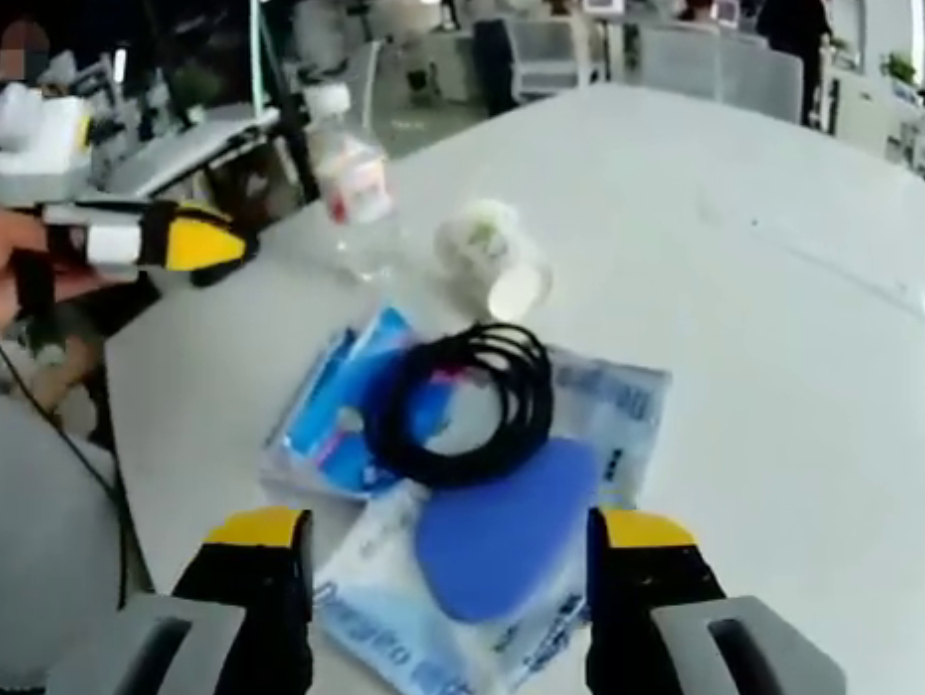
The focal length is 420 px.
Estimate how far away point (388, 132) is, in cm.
348.9
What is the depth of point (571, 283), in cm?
33.0
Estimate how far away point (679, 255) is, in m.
0.330
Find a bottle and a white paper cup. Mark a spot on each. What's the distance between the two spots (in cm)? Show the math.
Bottle: at (351, 164), depth ≈ 31.1 cm
White paper cup: at (488, 253), depth ≈ 29.1 cm
Difference in the image plane ≈ 12.9 cm
Depth difference = 31.1 − 29.1 = 2.0 cm
Distance = √(difference in the image plane² + depth difference²) = √(12.9² + 2.0²) = 13.1 cm
